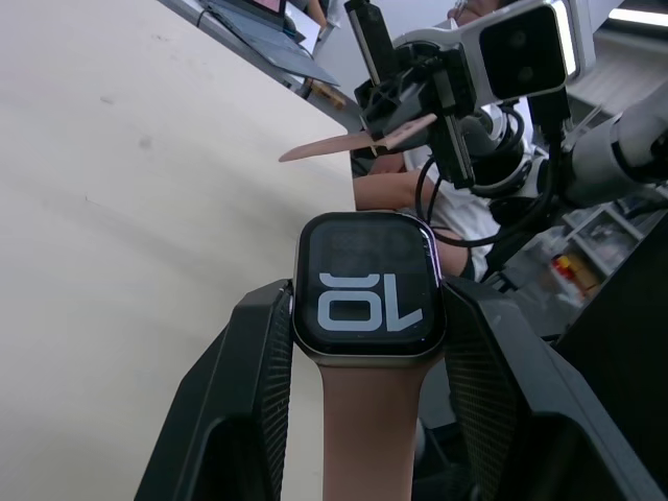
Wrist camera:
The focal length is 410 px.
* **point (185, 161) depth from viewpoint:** 32 cm
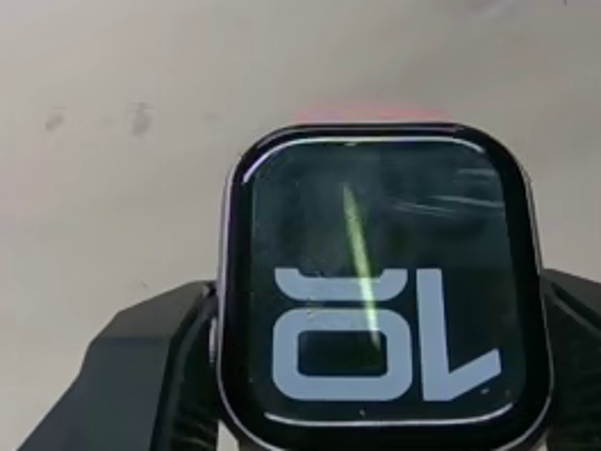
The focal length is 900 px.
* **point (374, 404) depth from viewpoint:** 9 cm
